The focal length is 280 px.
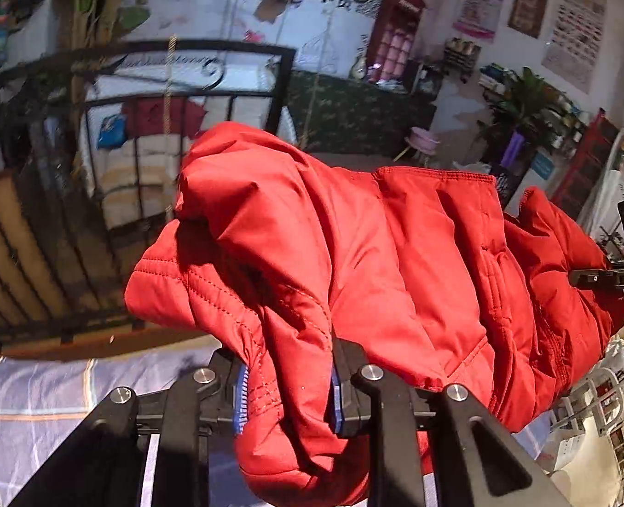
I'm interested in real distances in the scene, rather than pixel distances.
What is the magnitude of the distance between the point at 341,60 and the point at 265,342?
9.913 ft

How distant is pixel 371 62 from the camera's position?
2478mm

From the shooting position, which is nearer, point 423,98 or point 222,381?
point 222,381

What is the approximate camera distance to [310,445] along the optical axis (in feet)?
0.246

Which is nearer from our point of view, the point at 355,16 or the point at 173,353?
the point at 173,353

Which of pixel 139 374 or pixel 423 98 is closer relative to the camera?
pixel 139 374

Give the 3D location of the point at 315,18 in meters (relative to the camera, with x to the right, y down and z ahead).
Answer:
(0.092, -2.169, 1.917)

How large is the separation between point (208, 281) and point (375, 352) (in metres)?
0.075

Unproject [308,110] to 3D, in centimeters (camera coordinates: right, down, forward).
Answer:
(-1.6, -127.8, 228.5)

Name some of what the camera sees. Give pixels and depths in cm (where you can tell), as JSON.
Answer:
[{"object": "red jacket", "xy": [383, 259], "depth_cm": 15.6}, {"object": "iron railing", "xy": [37, 213]}]

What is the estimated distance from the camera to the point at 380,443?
5.5cm

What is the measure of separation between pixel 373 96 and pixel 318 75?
691mm

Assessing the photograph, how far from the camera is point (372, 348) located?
4.55 inches

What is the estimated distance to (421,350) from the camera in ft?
0.396

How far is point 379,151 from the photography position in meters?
3.033

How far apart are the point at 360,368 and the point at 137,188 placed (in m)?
1.209

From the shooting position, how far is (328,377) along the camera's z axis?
8.3 centimetres

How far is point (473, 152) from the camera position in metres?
2.509
